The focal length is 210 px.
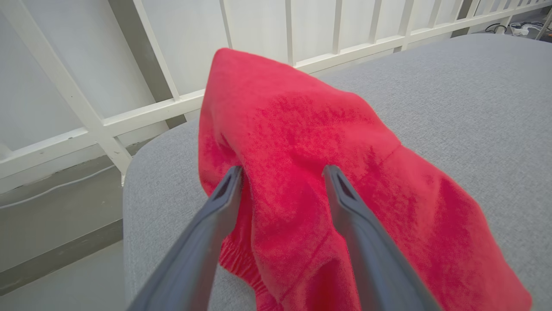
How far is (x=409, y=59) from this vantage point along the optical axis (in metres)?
0.378

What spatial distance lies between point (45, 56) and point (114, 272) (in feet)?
1.603

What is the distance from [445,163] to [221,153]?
210 mm

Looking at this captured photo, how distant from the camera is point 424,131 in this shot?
0.236 meters

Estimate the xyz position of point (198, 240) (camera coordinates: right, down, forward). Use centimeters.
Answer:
(-2.6, 2.8, 6.9)

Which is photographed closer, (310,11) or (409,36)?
(310,11)

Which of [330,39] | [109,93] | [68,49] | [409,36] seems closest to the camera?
[68,49]

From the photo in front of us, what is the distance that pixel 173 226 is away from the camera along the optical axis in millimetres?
184

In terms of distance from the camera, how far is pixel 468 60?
37.0 cm

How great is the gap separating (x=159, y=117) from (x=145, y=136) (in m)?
0.230

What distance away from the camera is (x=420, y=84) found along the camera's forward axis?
1.019ft

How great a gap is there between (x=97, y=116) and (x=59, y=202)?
263 mm

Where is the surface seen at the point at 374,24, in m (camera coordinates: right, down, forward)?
(0.367, -0.490, 0.783)

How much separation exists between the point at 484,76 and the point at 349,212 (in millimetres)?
413

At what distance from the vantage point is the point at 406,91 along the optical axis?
298 mm

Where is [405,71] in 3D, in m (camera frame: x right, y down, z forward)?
(0.210, -0.136, 0.342)

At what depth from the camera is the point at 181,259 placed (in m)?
0.062

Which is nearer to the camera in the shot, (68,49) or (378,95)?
(378,95)

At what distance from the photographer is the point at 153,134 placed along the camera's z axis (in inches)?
29.65

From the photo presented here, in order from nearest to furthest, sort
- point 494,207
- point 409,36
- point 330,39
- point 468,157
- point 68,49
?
point 494,207 < point 468,157 < point 68,49 < point 330,39 < point 409,36

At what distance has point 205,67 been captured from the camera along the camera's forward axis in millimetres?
755

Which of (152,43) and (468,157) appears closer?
(468,157)

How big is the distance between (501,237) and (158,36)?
82.4cm
